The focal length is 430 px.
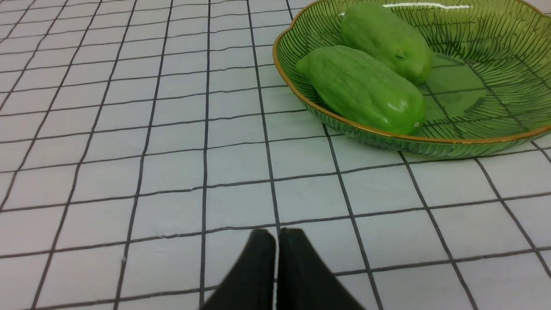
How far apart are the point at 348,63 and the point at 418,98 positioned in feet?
0.200

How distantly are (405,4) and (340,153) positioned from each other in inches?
7.89

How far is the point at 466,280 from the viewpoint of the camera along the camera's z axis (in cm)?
24.3

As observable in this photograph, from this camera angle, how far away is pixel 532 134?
0.279 meters

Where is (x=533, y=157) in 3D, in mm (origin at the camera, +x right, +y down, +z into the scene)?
(181, 2, 309)

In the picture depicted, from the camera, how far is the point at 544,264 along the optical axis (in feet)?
0.811

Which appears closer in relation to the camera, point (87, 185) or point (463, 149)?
point (463, 149)

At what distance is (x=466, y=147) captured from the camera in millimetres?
279

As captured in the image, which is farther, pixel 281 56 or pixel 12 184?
pixel 281 56

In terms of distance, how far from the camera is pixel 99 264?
0.263m

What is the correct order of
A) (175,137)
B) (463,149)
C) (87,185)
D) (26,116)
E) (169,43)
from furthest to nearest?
(169,43)
(26,116)
(175,137)
(87,185)
(463,149)

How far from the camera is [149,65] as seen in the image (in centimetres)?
43.5

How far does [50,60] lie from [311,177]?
12.80 inches

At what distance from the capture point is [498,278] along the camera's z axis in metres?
0.243

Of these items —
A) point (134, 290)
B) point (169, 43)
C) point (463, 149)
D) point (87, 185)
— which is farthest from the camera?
point (169, 43)

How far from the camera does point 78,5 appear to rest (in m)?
0.562

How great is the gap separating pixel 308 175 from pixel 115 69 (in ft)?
0.808

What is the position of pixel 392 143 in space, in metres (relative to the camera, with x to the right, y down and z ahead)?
(0.078, -0.008, 0.292)

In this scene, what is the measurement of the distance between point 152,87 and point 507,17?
33.7cm

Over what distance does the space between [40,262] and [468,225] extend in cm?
26.4

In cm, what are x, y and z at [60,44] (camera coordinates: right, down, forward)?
(-24.1, -12.3, 48.2)

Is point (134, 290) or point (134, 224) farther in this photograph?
point (134, 224)

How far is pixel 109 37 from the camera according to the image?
0.488 metres
